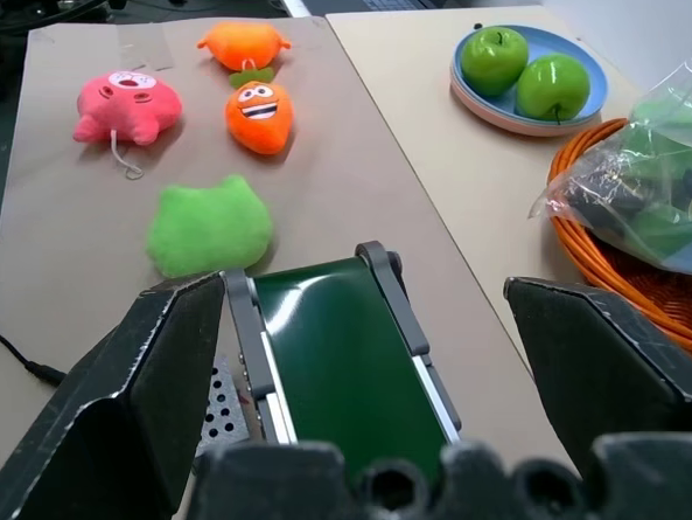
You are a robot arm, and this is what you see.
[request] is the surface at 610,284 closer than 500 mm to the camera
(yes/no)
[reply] Yes.
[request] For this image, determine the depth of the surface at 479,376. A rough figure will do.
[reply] Roughly 345 mm.
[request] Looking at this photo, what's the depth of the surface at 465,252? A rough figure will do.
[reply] Roughly 419 mm.
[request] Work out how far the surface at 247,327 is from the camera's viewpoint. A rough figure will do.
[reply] Roughly 273 mm.
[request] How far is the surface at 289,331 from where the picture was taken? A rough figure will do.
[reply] Roughly 278 mm.
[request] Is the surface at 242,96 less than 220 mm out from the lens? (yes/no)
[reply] No.
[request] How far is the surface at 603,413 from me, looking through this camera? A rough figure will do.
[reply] Roughly 72 mm.
